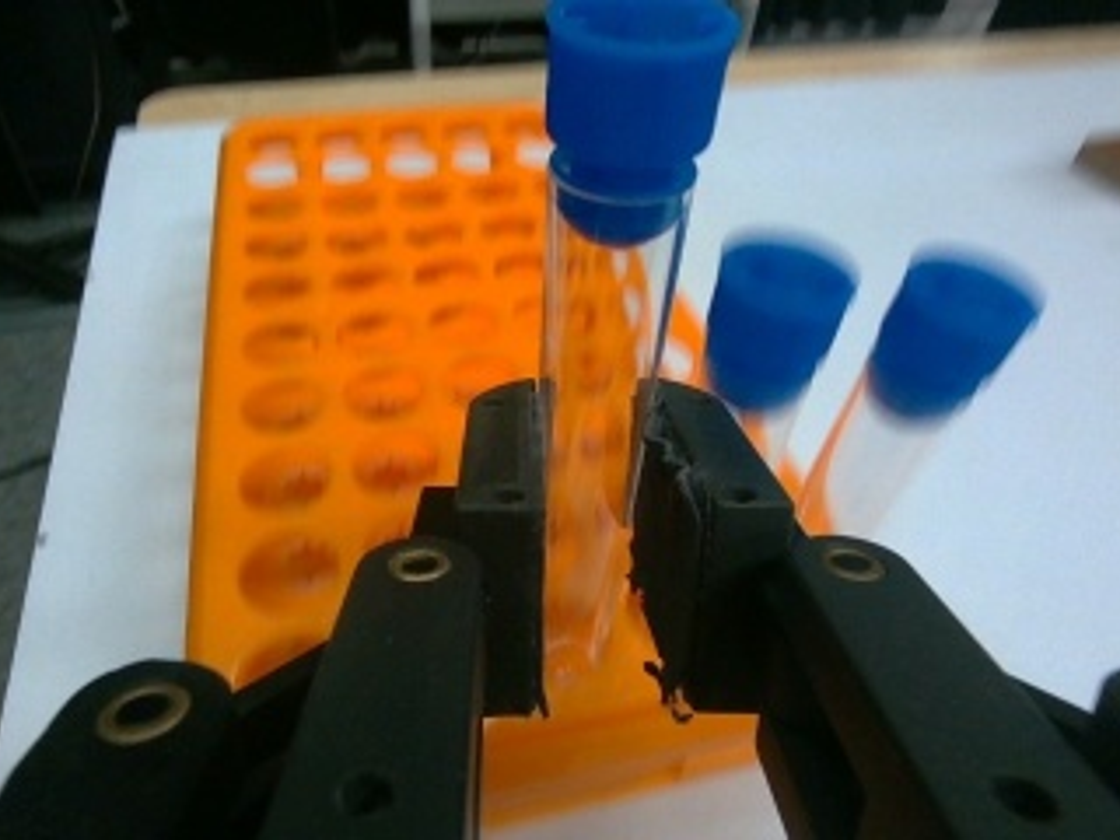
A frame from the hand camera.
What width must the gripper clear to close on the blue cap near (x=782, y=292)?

A grasp on the blue cap near (x=782, y=292) requires a jaw opening of about 1.4 cm.

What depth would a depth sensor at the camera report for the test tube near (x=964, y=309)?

The test tube near (x=964, y=309) is at a depth of 9.3 cm.

